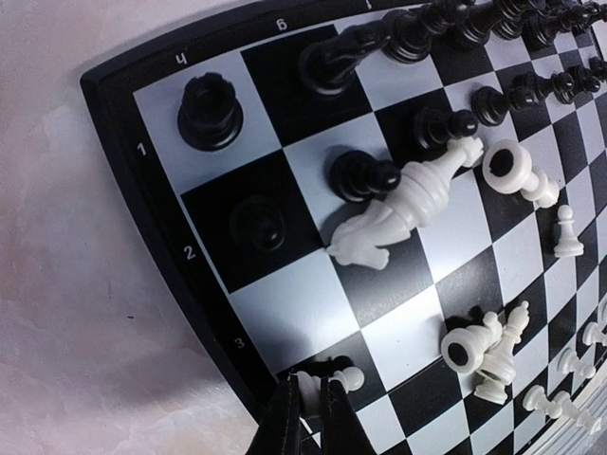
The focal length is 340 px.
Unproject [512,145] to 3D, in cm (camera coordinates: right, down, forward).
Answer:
(7.3, -2.9, 9.9)

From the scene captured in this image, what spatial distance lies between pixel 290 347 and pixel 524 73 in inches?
5.84

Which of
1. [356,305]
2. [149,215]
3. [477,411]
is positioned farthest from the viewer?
[477,411]

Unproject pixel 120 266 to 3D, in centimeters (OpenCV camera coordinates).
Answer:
(-6.1, 1.3, 10.0)

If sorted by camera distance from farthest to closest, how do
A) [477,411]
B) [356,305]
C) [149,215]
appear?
[477,411] → [356,305] → [149,215]

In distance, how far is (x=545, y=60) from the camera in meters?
0.121

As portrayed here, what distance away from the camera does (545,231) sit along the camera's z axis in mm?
129

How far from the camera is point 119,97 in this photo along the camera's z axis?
79 millimetres

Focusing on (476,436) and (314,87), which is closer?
(314,87)

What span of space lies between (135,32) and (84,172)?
0.167 ft

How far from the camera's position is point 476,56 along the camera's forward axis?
108mm

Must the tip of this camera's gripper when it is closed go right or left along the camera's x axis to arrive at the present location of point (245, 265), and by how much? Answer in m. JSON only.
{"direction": "left", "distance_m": 0.018}

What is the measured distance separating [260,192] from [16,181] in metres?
0.088

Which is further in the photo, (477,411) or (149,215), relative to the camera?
(477,411)

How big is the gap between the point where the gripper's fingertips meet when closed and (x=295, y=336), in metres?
0.019

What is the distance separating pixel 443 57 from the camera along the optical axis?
0.341 ft

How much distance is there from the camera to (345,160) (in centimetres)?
9.4

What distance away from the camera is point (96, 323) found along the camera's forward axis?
9.9 cm

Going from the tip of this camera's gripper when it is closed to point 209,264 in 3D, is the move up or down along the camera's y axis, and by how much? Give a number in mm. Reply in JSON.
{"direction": "up", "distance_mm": 40}

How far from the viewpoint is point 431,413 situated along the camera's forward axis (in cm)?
12.3

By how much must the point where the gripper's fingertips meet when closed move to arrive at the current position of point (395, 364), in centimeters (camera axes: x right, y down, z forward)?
(3.2, -0.1, 1.9)

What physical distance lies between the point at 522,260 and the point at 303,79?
0.117m

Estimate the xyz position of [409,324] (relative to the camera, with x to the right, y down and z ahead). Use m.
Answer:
(0.037, 0.034, 0.112)

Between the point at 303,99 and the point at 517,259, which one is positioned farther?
the point at 517,259

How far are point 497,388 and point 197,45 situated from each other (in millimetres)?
170

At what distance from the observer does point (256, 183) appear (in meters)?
0.093

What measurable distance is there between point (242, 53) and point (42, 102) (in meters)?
0.073
